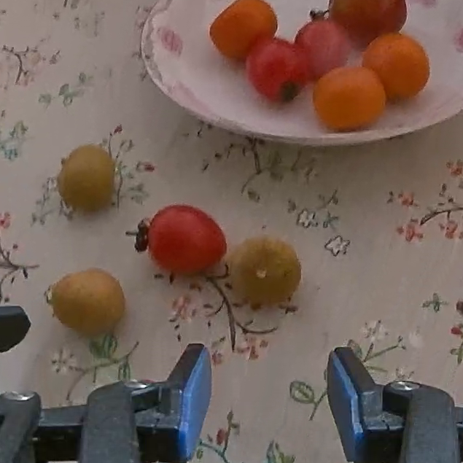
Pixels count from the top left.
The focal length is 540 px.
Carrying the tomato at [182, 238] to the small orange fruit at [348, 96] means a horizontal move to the right in the frame.
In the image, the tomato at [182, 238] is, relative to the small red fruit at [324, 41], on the left.
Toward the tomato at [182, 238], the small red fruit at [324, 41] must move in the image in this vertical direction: down.
